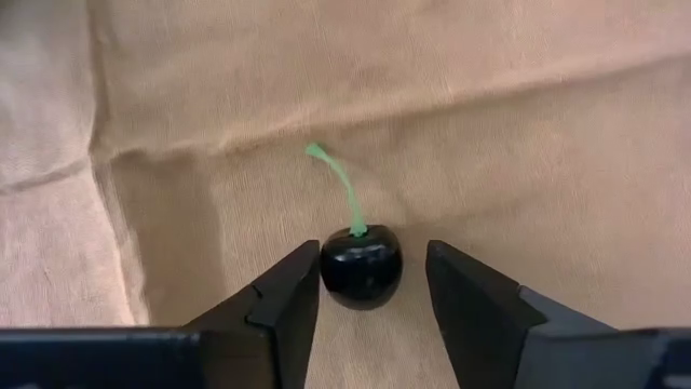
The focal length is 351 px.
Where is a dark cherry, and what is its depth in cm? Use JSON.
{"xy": [361, 265], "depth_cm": 9.9}
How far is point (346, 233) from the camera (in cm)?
10.9
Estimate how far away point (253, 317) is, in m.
0.061
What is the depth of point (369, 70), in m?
0.115
